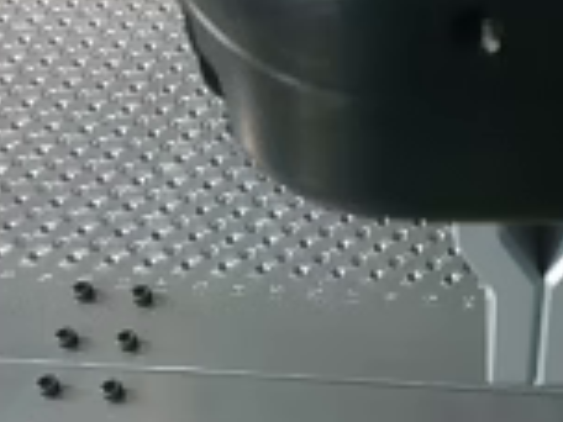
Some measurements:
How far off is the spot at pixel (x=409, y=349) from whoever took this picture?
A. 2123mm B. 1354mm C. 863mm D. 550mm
D
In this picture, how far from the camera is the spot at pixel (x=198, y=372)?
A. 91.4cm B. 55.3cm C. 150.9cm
B
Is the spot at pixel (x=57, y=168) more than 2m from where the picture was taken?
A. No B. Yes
A
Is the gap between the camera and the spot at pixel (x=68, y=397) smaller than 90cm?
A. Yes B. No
A
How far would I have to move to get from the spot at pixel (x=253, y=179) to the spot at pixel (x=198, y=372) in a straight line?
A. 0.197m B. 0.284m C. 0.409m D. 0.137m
D
